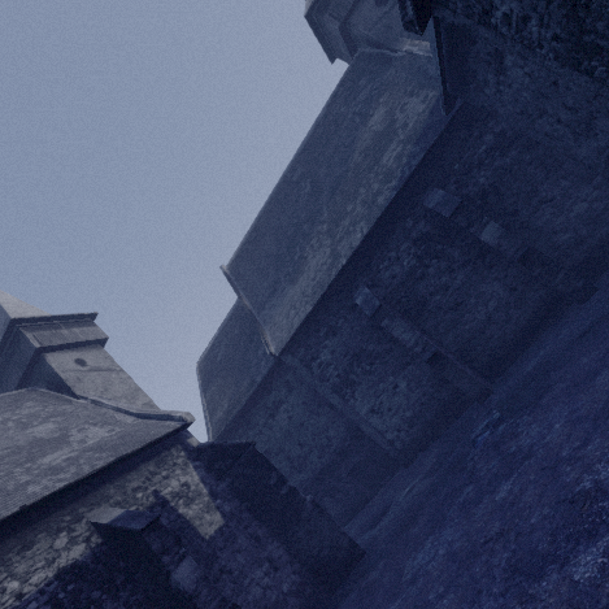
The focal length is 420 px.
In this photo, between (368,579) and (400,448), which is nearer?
(368,579)

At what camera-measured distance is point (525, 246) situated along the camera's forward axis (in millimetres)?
14036

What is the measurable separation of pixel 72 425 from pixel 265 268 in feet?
37.3

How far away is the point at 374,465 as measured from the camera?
60.4 ft

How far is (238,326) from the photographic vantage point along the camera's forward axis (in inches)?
885

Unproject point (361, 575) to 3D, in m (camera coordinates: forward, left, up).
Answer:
(11.22, -1.53, -7.46)

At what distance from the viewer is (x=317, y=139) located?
20.7 m

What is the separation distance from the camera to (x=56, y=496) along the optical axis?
9172 millimetres

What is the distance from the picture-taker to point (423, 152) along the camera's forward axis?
15571mm

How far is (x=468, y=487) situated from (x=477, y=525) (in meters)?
1.93

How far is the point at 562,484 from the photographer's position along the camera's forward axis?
21.7ft

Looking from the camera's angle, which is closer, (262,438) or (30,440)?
(30,440)

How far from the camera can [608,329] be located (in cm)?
1017

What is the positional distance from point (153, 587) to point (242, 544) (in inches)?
130

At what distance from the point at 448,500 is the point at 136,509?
7925 millimetres

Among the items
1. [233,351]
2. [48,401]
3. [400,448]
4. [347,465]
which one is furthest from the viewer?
[233,351]

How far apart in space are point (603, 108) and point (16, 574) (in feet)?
51.9

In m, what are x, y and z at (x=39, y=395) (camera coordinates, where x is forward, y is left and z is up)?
(15.27, 10.52, -3.62)

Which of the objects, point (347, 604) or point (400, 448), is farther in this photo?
point (400, 448)

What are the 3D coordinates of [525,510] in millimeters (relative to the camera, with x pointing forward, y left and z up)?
(6902, -3496, -3333)

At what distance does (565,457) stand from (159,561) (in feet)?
27.0

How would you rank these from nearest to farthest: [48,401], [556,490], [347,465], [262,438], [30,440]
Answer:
[556,490] → [30,440] → [48,401] → [347,465] → [262,438]

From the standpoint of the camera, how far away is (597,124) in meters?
10.8
